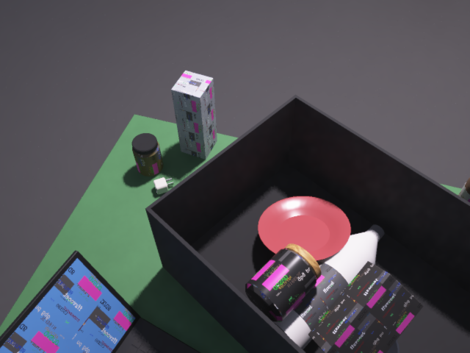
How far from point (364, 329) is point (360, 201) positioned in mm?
359

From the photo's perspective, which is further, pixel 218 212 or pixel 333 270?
pixel 218 212

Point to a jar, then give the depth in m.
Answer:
(283, 282), 0.763 m

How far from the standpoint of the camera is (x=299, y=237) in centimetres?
94.3

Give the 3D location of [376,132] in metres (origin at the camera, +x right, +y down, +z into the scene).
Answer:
(0.621, -0.192, 2.015)

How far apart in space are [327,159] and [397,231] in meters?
0.210

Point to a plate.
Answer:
[305,226]

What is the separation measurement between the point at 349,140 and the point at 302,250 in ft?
0.838

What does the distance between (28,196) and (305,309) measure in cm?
139.7

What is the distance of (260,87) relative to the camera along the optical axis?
220.5 cm

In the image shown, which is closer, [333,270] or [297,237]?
[333,270]

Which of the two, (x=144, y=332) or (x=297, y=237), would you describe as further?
(x=297, y=237)

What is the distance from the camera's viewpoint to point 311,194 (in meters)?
1.070

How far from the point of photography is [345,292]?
0.745 meters

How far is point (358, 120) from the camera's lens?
81.10 inches

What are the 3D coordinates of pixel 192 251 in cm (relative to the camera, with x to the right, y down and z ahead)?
(-6.8, 12.0, 73.9)

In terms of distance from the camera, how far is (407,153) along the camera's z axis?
76.41 inches

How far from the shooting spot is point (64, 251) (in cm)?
98.8

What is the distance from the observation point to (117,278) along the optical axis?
949 millimetres
